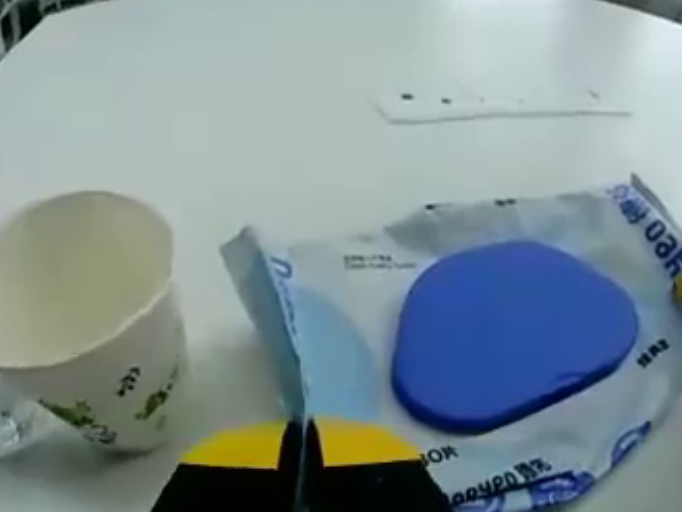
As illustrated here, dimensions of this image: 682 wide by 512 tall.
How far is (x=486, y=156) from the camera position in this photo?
296 millimetres

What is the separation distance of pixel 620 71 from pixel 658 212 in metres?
0.448

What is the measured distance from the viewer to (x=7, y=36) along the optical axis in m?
1.549

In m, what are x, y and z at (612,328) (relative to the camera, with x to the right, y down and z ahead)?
(0.109, 0.029, 0.150)

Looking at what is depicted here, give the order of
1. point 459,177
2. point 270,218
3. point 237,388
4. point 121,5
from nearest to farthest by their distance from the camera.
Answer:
point 237,388 < point 270,218 < point 459,177 < point 121,5

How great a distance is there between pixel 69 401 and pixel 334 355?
87mm

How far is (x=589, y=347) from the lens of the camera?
5.72 inches

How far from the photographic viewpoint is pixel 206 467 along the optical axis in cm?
8.6

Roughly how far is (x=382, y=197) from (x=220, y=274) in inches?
4.13

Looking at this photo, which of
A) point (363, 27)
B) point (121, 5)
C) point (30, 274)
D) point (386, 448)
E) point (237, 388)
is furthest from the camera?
point (121, 5)

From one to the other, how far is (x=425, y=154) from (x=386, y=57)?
17.9 cm

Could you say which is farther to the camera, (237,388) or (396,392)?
(237,388)

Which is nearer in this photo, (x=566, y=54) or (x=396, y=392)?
(x=396, y=392)

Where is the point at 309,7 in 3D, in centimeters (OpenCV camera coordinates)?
(-3.5, -34.4, 54.0)

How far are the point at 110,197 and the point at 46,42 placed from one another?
0.593 m

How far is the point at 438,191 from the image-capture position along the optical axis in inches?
10.46

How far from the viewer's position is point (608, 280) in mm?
164

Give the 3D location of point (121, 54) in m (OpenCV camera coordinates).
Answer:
(-0.248, -0.233, 0.422)

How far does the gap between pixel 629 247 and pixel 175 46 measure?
47.3 centimetres

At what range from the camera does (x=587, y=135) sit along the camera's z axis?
335 millimetres

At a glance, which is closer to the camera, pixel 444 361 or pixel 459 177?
pixel 444 361

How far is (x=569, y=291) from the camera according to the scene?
161 millimetres

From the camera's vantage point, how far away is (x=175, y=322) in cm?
11.9
